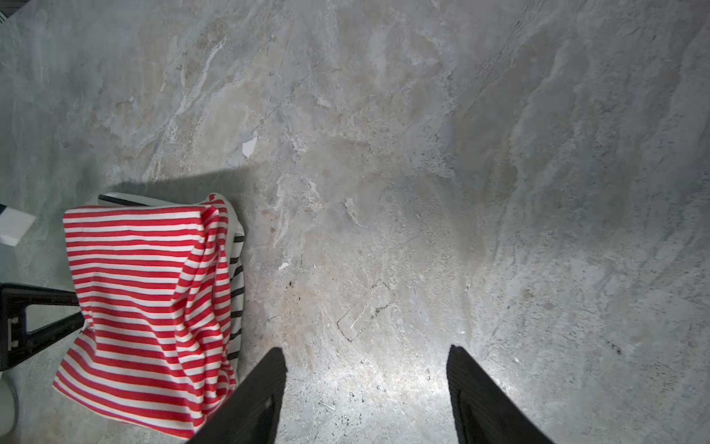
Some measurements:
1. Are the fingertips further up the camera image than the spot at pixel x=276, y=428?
yes
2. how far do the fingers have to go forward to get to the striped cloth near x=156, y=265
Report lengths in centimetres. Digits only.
11.8
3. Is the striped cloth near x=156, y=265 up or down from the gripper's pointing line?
down
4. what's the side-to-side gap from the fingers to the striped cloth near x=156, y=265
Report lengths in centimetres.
left 18.0
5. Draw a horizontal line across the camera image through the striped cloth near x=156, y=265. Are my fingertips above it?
no
